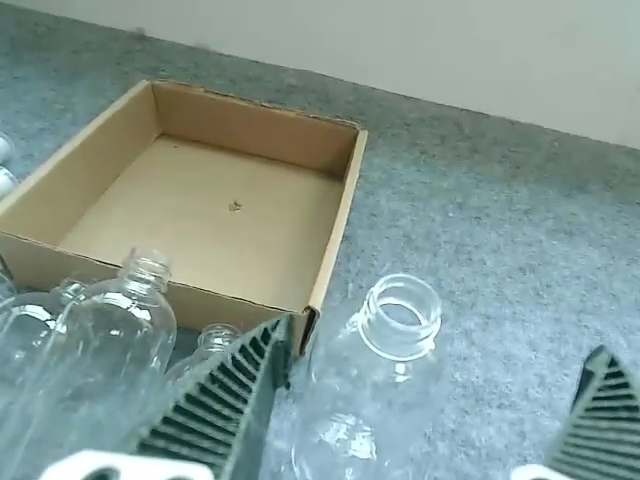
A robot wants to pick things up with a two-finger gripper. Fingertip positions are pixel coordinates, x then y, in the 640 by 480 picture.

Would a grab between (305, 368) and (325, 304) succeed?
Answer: No

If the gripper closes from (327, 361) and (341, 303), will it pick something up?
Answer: No

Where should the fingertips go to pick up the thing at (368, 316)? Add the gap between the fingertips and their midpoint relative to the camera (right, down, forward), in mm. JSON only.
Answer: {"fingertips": [[410, 420], [418, 306]], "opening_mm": 63, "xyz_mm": [40, 56, 217]}

